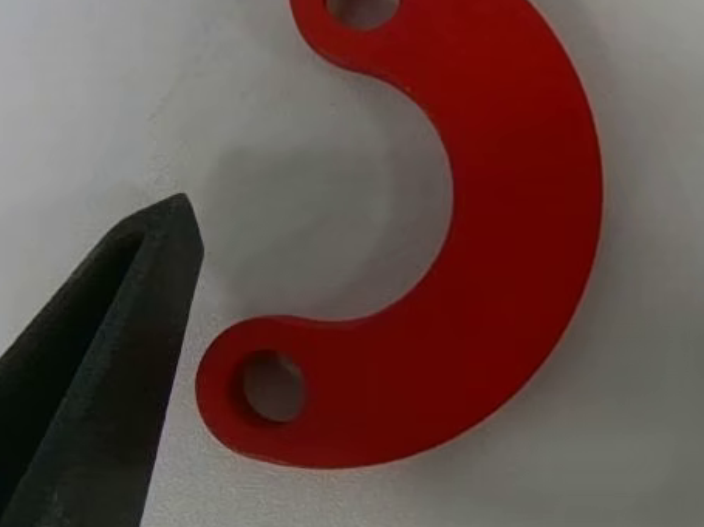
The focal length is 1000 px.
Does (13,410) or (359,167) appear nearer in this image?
(13,410)

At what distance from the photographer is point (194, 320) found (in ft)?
0.441

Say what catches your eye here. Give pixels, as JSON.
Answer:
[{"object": "red half-ring", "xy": [485, 232]}]

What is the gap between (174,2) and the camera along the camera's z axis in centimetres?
13.5

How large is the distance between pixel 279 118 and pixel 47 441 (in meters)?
0.058

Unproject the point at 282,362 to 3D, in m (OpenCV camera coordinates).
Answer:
(-0.008, 0.013, 0.131)

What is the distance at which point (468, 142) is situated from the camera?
120mm

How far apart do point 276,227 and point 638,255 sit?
0.047 m

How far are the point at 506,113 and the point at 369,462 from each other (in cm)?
4.6

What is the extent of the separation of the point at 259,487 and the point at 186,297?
0.027 metres

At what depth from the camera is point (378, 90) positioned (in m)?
0.129

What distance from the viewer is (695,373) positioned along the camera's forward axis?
121 mm

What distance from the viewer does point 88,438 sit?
0.090 m

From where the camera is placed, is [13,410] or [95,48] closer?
[13,410]

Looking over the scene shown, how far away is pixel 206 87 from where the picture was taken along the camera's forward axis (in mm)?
134

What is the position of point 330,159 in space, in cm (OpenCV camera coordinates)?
(-0.2, -1.3, 13.1)

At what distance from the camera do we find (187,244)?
123 mm
